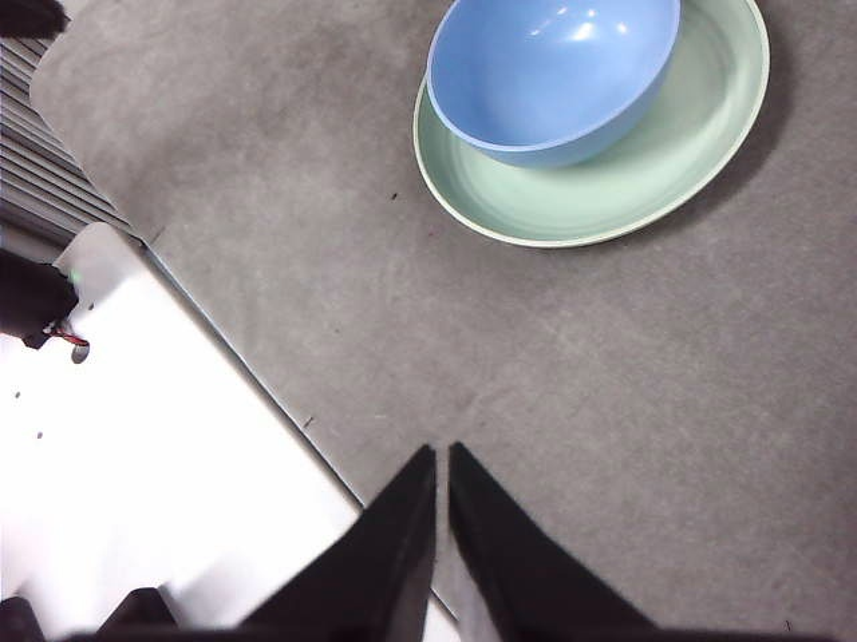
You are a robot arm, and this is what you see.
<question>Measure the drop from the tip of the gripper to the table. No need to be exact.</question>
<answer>To bring its tips level with the table, the hand must descend 0.20 metres.</answer>
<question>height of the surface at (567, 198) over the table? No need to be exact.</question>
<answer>Measured up from the table, the surface at (567, 198) is at 0.00 metres.</answer>
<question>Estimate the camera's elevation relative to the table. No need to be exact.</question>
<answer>The lens's height over the table is 0.32 metres.</answer>
